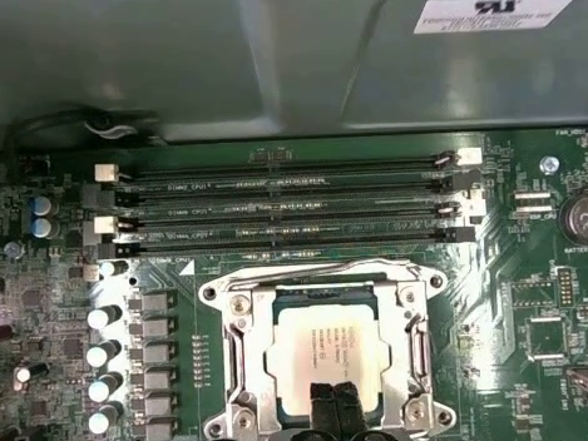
Q1. What is the direct line distance between the case wall at pixel (276, 49) and the cpu cover at pixel (413, 330)?
A1. 12.8 cm.

Q2. Can you tell how far the case wall at pixel (276, 49) is from the camera?
A2. 12.4 cm.

Q3. How far away from the viewer does point (281, 295) sit?
A3. 20.3 cm.

